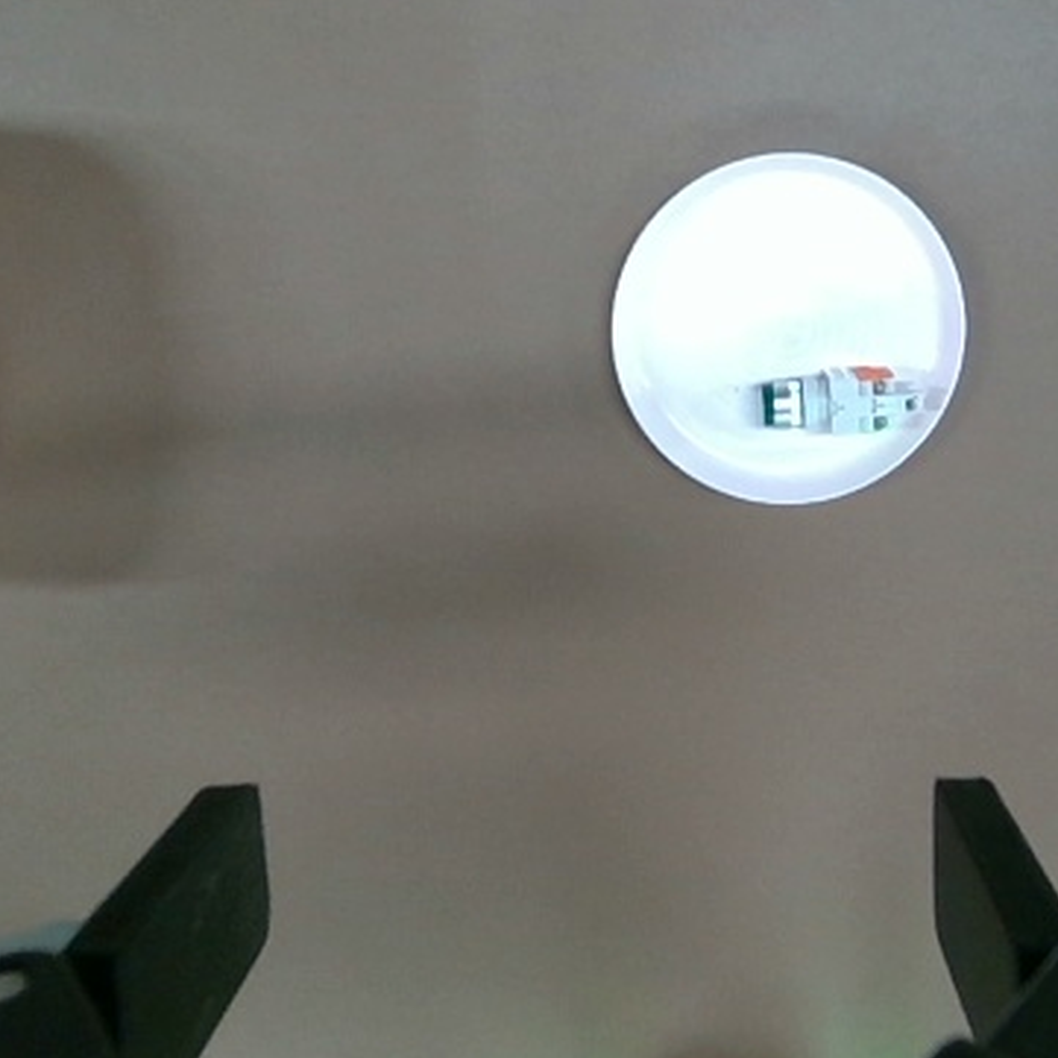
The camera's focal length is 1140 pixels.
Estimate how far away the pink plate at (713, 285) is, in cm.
60.2
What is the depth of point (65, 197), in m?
0.611
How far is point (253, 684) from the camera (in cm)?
65.2
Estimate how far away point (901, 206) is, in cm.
59.1
